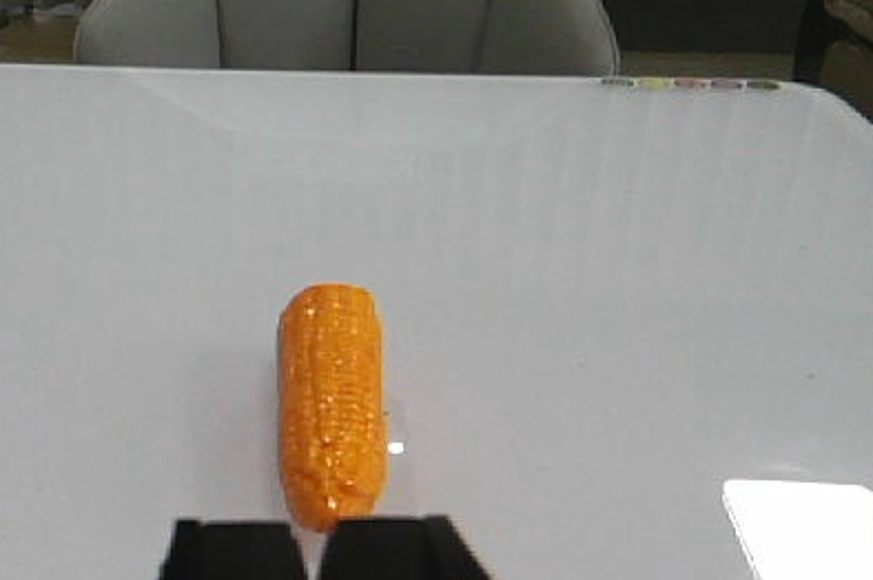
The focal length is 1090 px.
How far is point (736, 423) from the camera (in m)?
0.45
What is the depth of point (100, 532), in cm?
38.9
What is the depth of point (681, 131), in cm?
76.8
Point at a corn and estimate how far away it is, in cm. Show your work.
Position in the image: (331, 404)
Opposite edges: (280, 408), (386, 408)
Span in pixels = 386 - 280 = 106 px
Actual span ≈ 4.0 cm
Distance = focal length * actual span / span in pixels = 1090 * 4.0 / 106 = 41.1 cm
